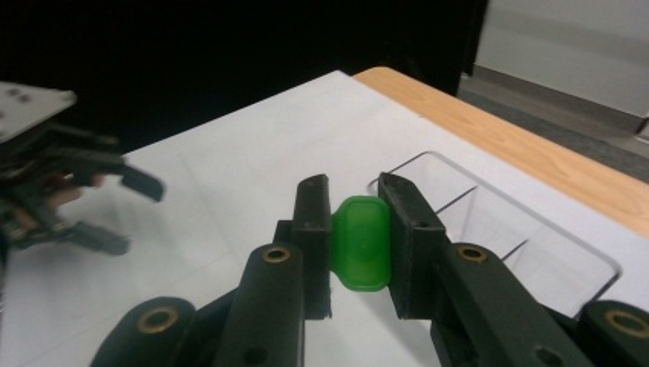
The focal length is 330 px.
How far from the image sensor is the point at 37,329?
28.0 centimetres

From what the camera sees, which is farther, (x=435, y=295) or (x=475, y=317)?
(x=435, y=295)

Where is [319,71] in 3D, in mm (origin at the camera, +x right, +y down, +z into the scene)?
(-12, -348, 1018)

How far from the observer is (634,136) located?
1.181 m

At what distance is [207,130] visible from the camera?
1.566ft

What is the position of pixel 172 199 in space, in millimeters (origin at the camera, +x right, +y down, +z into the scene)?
(-173, 17, 380)

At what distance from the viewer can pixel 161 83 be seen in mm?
716

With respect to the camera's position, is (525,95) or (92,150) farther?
(525,95)

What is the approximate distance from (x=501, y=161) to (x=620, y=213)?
0.380 ft

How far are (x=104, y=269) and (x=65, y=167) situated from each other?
10.7cm

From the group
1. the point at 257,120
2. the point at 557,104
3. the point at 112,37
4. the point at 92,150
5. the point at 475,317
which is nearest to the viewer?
the point at 475,317

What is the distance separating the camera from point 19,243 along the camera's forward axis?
0.243 metres

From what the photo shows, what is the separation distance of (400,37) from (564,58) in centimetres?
65.6

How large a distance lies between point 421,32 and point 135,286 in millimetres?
1326

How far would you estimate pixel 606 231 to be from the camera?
0.289m

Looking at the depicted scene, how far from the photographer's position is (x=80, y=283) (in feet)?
1.016

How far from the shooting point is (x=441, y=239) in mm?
76

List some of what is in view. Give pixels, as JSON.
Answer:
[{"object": "clear divided organizer box", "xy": [490, 222]}]
